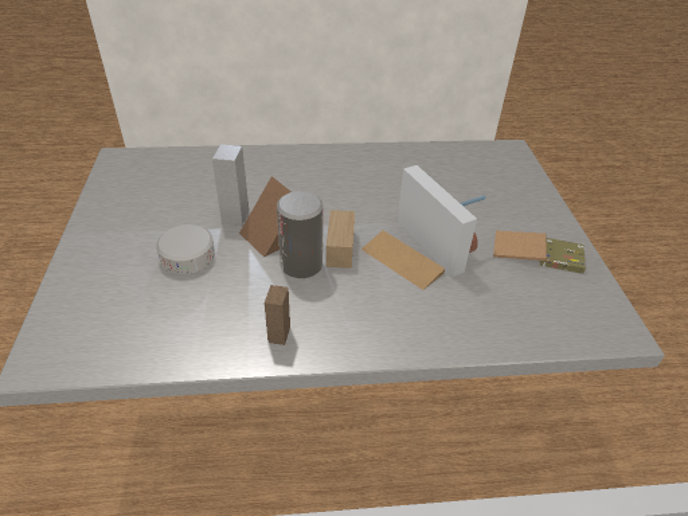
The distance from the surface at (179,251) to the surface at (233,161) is 6.3 inches.
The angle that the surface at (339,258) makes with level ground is 90 deg.
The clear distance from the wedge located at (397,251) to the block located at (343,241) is 0.5 inches.
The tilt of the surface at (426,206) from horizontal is 90 deg.
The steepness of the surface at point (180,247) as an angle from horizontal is 0 deg.
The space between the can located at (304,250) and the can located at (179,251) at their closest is 4.1 inches.
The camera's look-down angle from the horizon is 42 deg.
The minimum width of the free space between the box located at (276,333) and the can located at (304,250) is 3.7 inches.
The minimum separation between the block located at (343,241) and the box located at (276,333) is 5.3 inches.
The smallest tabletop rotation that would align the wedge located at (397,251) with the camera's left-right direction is 45 deg.
